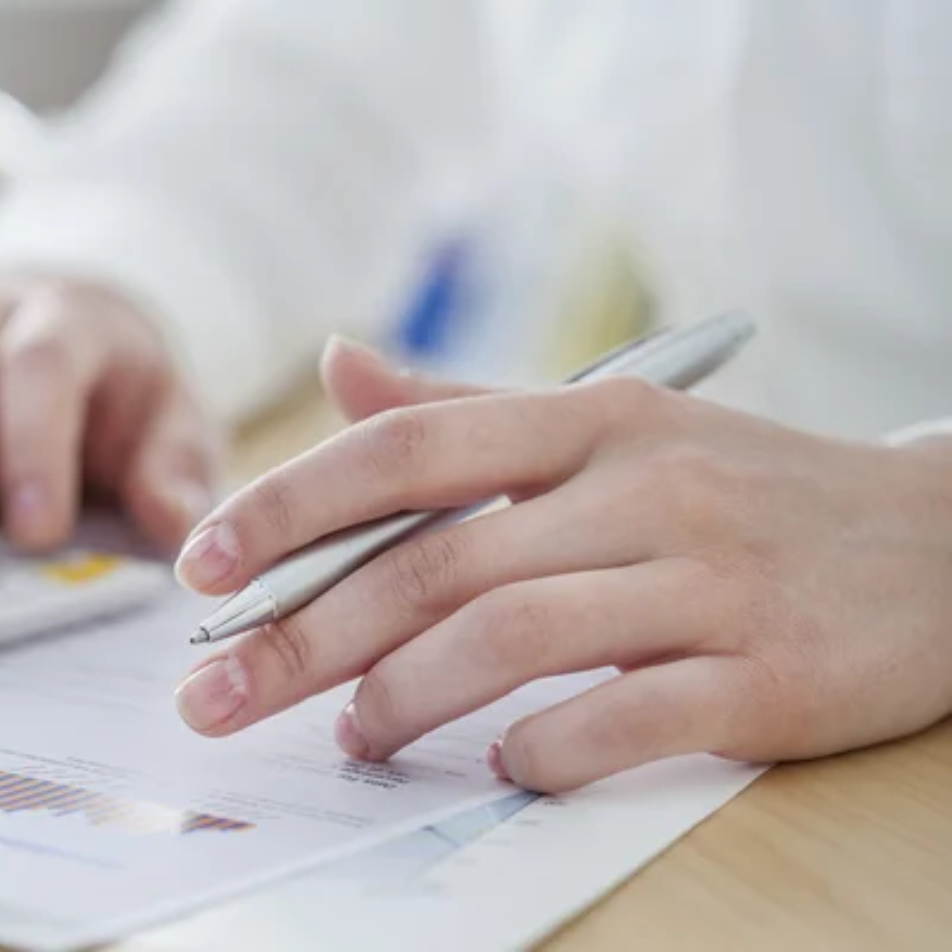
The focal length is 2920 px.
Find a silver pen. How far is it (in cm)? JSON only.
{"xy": [381, 534], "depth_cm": 56.3}
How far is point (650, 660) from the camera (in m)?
0.56
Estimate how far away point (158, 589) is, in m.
0.67
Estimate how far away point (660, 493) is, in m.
0.56
